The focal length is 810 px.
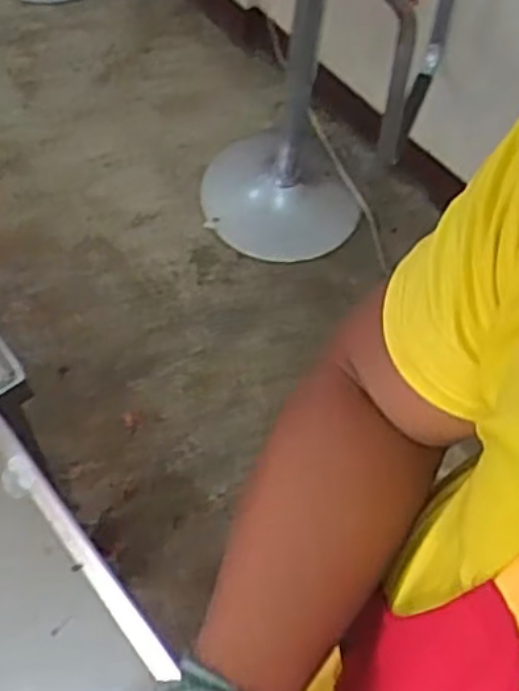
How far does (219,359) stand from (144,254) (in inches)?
13.42

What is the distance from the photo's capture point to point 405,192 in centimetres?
198.1

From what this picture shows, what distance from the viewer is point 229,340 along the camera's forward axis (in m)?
1.790

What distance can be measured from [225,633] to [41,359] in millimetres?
1371

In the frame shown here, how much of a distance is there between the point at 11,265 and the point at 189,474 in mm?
674

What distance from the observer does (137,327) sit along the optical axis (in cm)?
179.2

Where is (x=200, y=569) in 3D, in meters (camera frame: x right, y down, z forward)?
(-0.112, 0.418, 1.557)

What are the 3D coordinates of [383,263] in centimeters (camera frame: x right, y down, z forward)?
(29.1, -19.4, 191.6)

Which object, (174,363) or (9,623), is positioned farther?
(174,363)

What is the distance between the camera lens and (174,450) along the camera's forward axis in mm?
1662

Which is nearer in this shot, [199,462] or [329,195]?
[199,462]

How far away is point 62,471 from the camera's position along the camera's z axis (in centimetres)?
160.5

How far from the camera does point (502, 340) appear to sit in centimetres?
33.9

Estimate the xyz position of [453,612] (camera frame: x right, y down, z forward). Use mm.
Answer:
(82, 114, 365)

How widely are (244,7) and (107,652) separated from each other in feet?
6.635

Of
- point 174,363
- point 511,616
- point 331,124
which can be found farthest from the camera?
point 331,124

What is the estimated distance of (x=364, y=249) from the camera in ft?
6.378

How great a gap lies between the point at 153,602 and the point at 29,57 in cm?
162.6

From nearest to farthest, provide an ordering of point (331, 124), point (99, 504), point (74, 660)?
point (74, 660), point (99, 504), point (331, 124)

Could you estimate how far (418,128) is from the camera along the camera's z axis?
5.984 feet

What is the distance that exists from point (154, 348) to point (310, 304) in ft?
1.164

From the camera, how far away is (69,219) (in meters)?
1.935

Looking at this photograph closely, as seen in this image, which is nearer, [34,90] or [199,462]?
[199,462]
